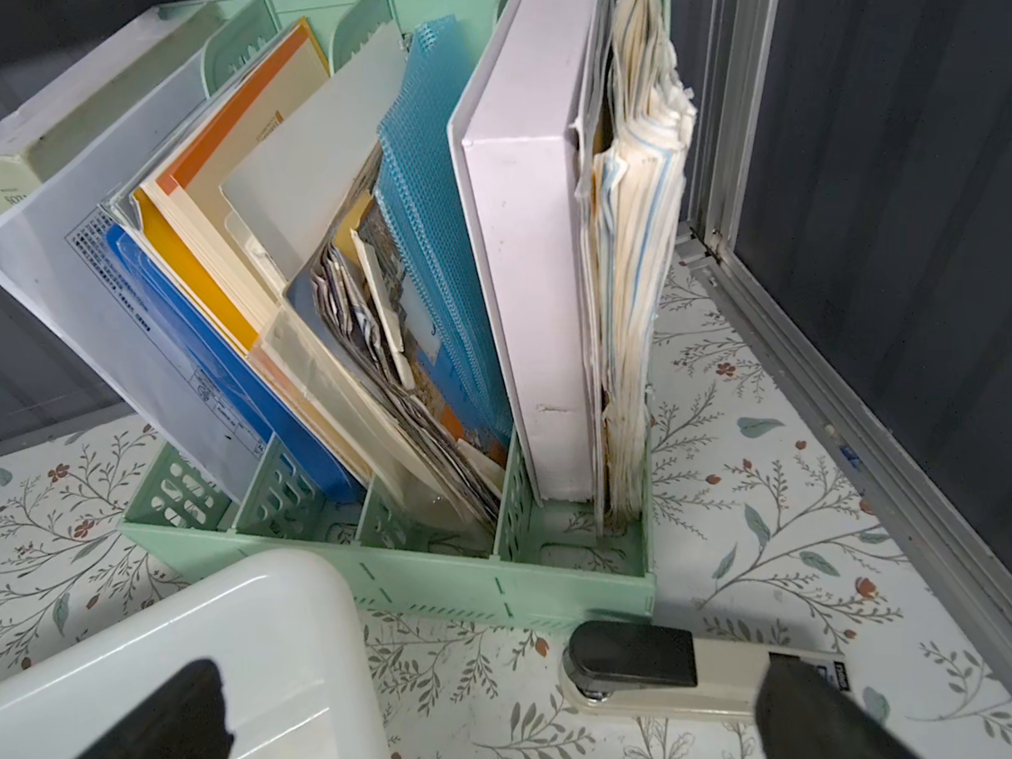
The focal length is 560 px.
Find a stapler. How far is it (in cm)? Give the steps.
Pixel: (635, 670)
Edge pixels: (701, 718), (708, 639)
Span in pixels = sqrt((708 - 701)^2 + (718 - 639)^2) = 79 px
True span ≈ 4.5 cm
Depth = focal length * true span / span in pixels = 560 * 4.5 / 79 = 31.9 cm
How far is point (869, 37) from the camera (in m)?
0.362
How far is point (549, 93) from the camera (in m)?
0.220
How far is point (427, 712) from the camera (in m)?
0.342
